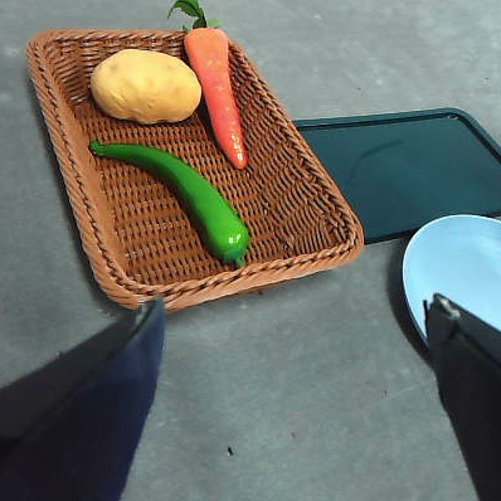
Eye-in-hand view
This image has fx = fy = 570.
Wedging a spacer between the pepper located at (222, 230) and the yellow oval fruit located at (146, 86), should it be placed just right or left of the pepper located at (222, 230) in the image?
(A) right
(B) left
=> B
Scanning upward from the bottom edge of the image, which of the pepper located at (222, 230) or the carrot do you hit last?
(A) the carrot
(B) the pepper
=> A
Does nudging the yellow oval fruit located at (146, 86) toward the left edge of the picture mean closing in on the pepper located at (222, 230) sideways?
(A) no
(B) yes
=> A
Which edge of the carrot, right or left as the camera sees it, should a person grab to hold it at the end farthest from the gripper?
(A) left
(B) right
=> A
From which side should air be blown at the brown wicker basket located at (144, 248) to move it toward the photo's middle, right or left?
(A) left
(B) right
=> A
